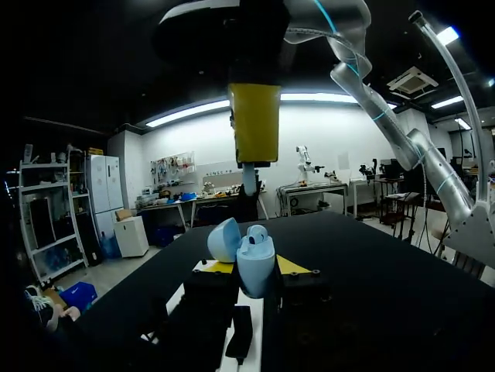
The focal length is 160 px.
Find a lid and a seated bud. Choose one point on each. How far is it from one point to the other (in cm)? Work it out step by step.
Lid: at (225, 239), depth ≈ 10.2 cm
Seated bud: at (257, 231), depth ≈ 11.0 cm
Difference across the image ≈ 2.1 cm
Depth difference = 11.0 − 10.2 = 0.8 cm
Total distance = √(difference across the image² + depth difference²) = √(2.1² + 0.8²) = 2.2 cm
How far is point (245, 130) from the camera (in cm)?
7.0
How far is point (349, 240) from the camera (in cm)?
38.1
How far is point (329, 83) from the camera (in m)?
2.504
